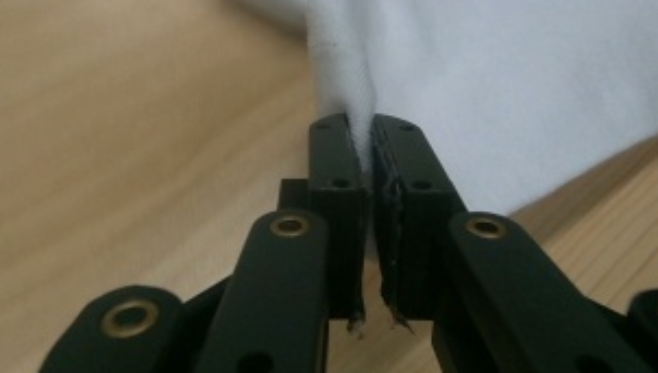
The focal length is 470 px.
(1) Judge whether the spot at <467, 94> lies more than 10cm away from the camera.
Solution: yep
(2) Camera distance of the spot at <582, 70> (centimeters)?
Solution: 16.8cm
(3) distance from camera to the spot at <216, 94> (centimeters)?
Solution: 17.2cm
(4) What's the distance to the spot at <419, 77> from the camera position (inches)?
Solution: 6.0in
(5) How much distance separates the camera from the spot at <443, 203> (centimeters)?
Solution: 8.2cm
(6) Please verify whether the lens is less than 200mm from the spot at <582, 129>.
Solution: yep
